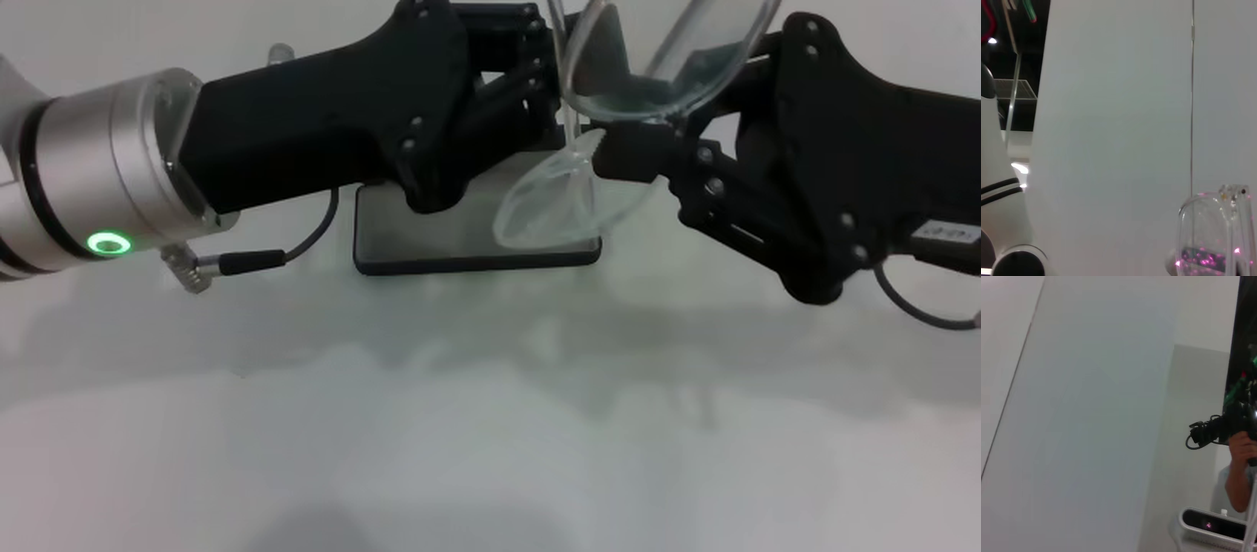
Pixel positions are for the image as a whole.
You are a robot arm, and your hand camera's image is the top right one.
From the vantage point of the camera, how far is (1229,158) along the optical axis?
772mm

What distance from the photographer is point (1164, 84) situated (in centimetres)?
85.0

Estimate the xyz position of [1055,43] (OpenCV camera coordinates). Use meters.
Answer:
(-0.167, -0.247, 0.919)

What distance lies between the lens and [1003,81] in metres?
3.884

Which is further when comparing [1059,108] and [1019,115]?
[1019,115]

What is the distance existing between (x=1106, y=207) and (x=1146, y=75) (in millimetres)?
338

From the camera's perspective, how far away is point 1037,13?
3678 mm

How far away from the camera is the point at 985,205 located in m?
0.419

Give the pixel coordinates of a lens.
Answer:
(1214, 236)

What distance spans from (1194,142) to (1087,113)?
262 mm

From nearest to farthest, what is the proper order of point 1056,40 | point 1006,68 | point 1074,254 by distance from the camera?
point 1074,254
point 1056,40
point 1006,68

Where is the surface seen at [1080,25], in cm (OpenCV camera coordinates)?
(-10.3, -29.9, 93.3)

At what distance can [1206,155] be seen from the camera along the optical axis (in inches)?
30.64

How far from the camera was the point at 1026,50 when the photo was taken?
12.662ft

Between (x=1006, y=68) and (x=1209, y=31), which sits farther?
(x=1006, y=68)

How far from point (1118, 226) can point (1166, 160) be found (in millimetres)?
180

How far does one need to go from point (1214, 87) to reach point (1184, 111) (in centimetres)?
9.5

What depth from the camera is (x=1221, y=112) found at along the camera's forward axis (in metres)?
0.813
